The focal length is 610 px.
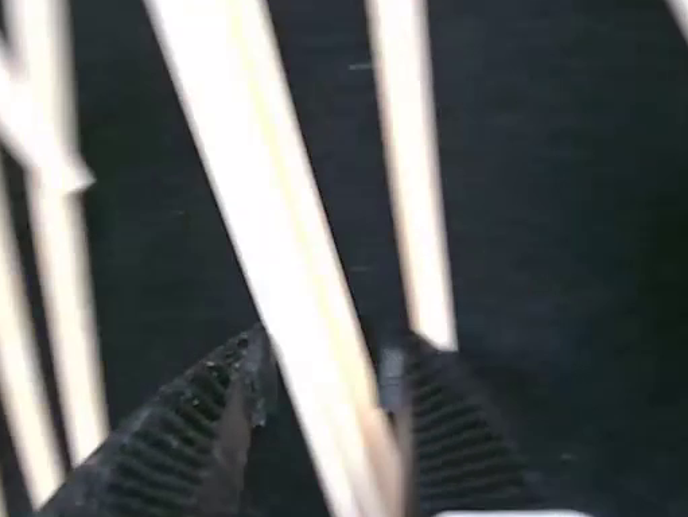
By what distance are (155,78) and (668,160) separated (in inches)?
3.84

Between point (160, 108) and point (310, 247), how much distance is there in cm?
3.8

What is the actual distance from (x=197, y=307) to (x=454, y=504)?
63mm

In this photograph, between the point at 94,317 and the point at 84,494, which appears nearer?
the point at 84,494

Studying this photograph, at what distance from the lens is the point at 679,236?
0.12 metres

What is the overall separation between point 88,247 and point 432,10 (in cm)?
7.8

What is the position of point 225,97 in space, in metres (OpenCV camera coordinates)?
(-0.022, -0.030, 0.113)

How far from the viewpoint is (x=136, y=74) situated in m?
0.11

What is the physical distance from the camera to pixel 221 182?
0.381ft

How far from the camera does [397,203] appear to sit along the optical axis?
118 millimetres

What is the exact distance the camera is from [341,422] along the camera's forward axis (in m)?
0.12

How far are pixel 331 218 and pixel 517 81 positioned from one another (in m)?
0.04

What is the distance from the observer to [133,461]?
0.09 m

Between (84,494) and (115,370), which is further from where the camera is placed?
(115,370)

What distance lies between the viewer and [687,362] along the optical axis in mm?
126

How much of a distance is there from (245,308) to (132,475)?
40 millimetres

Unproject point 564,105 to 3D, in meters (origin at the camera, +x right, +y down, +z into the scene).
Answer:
(0.041, -0.029, 0.115)

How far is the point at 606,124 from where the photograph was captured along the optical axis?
115 mm

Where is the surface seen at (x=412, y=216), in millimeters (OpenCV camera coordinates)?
(13, -8, 118)

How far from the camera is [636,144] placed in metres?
0.12
